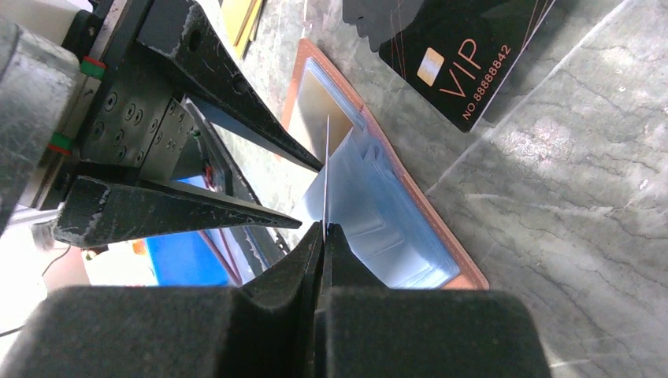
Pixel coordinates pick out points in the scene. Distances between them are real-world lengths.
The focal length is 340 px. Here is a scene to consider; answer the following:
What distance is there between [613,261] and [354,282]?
73mm

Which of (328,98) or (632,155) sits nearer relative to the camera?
(632,155)

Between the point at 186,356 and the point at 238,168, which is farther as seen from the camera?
the point at 238,168

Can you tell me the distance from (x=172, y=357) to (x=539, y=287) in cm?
11.9

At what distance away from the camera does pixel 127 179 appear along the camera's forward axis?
126mm

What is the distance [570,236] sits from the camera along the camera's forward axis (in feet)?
0.334

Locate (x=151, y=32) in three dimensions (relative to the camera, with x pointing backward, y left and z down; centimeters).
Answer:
(-10.4, 5.8, -4.8)

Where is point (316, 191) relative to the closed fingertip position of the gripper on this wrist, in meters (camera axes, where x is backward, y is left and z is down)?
(-0.050, 0.008, -0.016)

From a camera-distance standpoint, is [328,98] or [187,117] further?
[328,98]

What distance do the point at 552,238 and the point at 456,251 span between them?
39mm

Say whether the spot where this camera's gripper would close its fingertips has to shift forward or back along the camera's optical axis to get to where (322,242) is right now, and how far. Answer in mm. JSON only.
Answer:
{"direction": "back", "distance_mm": 31}

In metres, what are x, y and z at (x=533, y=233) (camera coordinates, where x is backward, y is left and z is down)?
(-0.111, -0.063, 0.015)

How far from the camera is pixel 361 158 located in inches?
6.72

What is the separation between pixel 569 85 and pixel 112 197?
13.7cm

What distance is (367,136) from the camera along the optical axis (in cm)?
16.7

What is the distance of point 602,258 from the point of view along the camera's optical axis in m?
0.096

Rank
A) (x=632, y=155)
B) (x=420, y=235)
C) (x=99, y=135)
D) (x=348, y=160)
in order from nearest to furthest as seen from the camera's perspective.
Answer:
1. (x=632, y=155)
2. (x=99, y=135)
3. (x=420, y=235)
4. (x=348, y=160)

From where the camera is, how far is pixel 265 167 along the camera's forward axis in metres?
0.321

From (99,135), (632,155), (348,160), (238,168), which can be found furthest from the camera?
(238,168)

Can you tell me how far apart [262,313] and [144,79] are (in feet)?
0.360

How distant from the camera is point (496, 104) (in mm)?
112

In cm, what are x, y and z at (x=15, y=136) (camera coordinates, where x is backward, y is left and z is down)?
(-5.9, 5.6, -0.9)

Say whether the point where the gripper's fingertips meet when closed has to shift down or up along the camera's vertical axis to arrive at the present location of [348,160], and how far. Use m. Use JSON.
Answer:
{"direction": "up", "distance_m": 0.033}

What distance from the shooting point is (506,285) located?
12.5 centimetres

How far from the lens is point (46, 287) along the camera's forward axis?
82.0cm

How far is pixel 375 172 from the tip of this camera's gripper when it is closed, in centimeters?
3.9

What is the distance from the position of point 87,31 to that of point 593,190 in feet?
0.506
